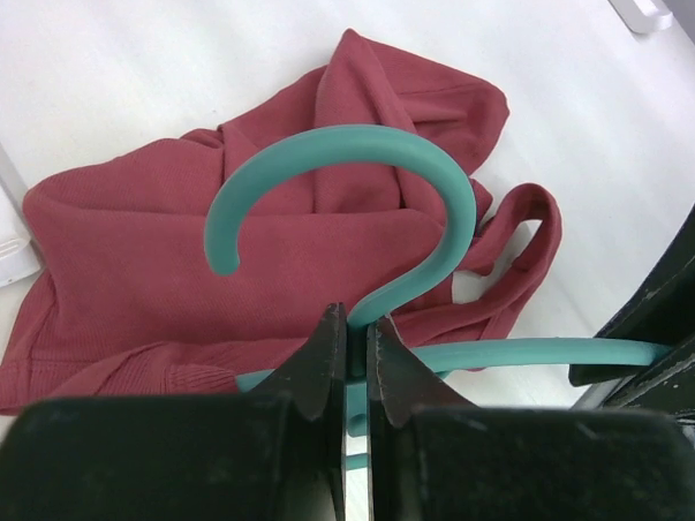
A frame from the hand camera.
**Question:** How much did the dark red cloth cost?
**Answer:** I can't tell the cloth's price from the photo.

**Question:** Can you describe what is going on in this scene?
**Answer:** Black gripper jaws in the foreground are closed around a curved teal piece with a hook-like end, and another black gripper reaches in at the right near a second part of it. A crumpled dark red cloth lies behind it on a white surface. Parts of white objects show at the left edge and the top right corner.

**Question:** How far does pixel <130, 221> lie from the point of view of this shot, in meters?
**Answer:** 0.222

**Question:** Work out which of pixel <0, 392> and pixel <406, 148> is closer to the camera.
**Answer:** pixel <406, 148>

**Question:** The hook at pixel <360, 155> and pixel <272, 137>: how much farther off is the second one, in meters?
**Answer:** 0.209

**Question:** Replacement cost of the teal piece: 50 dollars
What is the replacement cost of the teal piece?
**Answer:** 50 dollars

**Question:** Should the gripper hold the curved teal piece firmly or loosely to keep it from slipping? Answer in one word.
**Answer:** Firmly

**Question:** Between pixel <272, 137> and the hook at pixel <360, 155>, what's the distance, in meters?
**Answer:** 0.223

